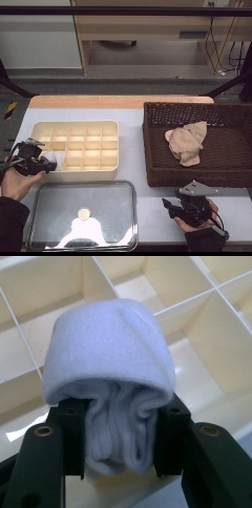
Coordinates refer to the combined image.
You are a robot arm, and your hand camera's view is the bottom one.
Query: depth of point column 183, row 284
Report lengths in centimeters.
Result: about 16.6 cm
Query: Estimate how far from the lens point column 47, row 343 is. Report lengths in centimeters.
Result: about 16.3 cm
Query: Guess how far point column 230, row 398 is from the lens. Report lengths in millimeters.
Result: about 168 mm
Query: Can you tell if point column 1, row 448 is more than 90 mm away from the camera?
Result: yes
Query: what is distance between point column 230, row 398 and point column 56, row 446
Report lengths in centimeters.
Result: about 13.9 cm
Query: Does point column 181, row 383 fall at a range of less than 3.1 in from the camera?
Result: no
